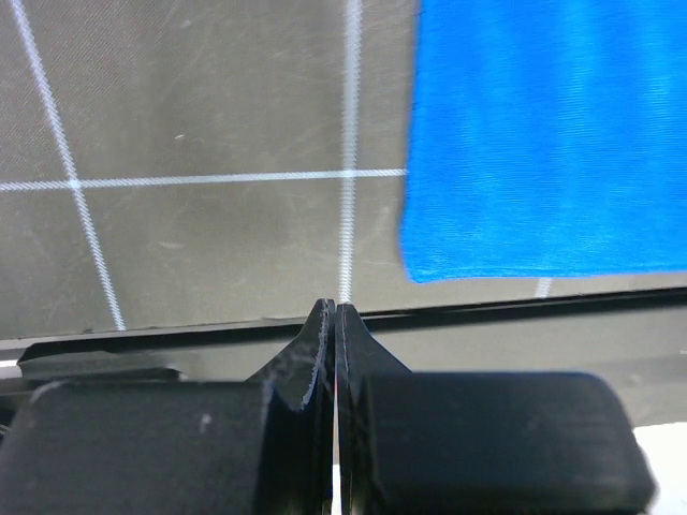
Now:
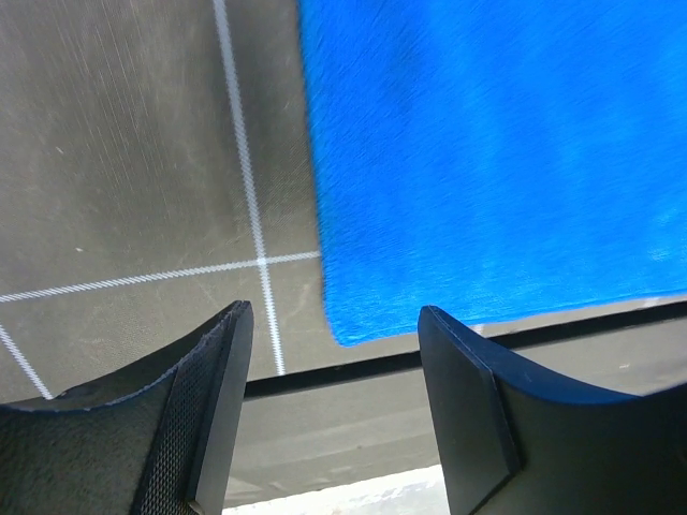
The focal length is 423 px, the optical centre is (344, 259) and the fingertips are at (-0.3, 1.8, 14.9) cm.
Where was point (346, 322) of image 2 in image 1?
[421, 253]
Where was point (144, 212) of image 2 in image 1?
[249, 104]
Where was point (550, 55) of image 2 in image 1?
out of view
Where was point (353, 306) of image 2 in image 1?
[430, 236]
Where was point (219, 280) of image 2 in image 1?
[305, 190]
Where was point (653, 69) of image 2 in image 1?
out of view
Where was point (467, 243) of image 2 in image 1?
[549, 176]
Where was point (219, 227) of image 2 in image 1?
[316, 128]
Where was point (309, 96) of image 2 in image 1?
out of view
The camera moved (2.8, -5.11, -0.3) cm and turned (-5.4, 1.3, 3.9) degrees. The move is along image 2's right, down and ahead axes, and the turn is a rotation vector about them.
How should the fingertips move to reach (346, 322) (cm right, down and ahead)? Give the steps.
Same point in image 1: (421, 253)
Lens distortion: small
With the camera's turn undone = (421, 253) rotated by (5.4, -1.3, -3.9) degrees = (410, 208)
Disparity in y = 208 - 322 = -114 px
Pixels from centre = 208 - 259 = -51 px
Depth = (focal length × move down - pixels from centre × move ahead) / disparity = (423 × (-5.11) - (-51) × (-0.3)) / (-114) = (-2161.53 - 15.3) / (-114) = -2176.83 / (-114) = 19.1 cm
Right of the camera = (x - centre x) × depth / focal length = (346 - 344) × 19.1 / 423 = 0.1 cm
Down from the camera = (y - centre y) × depth / focal length = (322 - 259) × 19.1 / 423 = 2.8 cm
Offset = (right, down, depth) - fingertips = (0.1, 2.8, 19.1) - (-0.3, 1.8, 14.9) = (0.4, 1.0, 4.2) cm
Would closing now pinch that exact spot? no
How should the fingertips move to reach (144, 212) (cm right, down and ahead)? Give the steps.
Same point in image 1: (249, 104)
Lens distortion: small
With the camera's turn undone = (249, 104) rotated by (5.4, -1.3, -3.9) degrees = (223, 64)
Disparity in y = 64 - 212 = -148 px
Pixels from centre = 64 - 259 = -195 px
Depth = (focal length × move down - pixels from centre × move ahead) / disparity = (423 × (-5.11) - (-195) × (-0.3)) / (-148) = (-2161.53 - 58.5) / (-148) = -2220.03 / (-148) = 15.0 cm
Right of the camera = (x - centre x) × depth / focal length = (144 - 344) × 15.0 / 423 = -7.1 cm
Down from the camera = (y - centre y) × depth / focal length = (212 - 259) × 15.0 / 423 = -1.7 cm
Offset = (right, down, depth) - fingertips = (-7.1, -1.7, 15.0) - (-0.3, 1.8, 14.9) = (-6.8, -3.5, 0.1) cm
Would closing now pinch that exact spot? no
